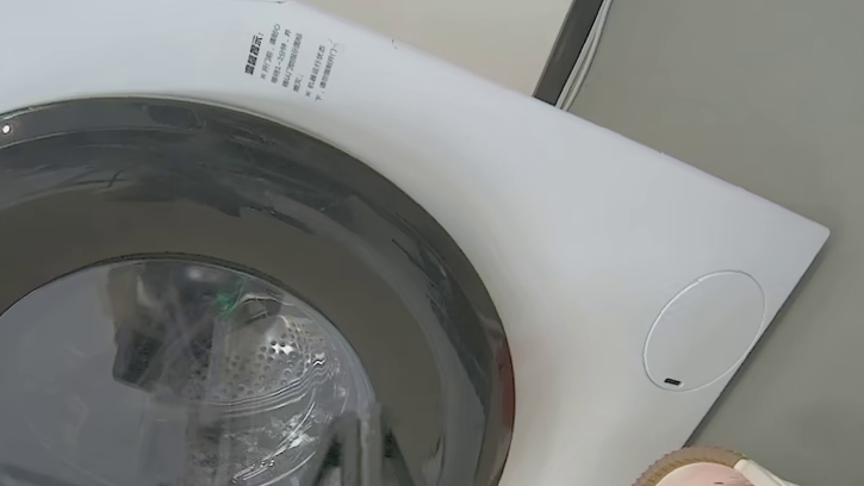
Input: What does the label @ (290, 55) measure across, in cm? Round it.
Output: 3
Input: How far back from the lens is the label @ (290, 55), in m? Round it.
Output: 0.31
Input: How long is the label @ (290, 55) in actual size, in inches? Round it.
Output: 2
